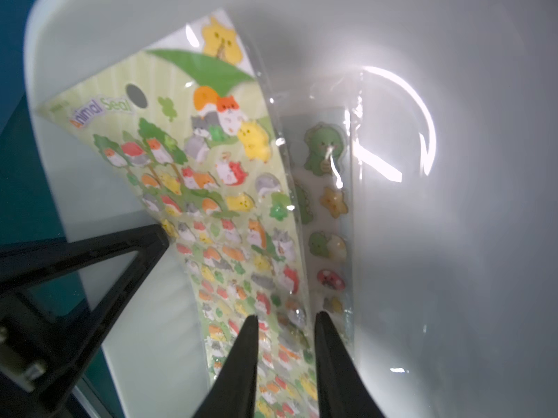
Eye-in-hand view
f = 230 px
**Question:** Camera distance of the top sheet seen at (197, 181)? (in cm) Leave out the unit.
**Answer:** 9.4

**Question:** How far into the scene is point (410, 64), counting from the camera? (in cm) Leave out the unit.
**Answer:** 5.9

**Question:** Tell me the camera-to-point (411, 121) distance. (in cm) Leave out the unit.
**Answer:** 6.6

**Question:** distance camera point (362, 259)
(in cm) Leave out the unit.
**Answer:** 10.5

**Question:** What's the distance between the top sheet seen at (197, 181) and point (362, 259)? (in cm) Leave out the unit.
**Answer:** 7.7

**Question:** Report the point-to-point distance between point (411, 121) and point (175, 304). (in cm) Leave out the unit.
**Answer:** 15.1

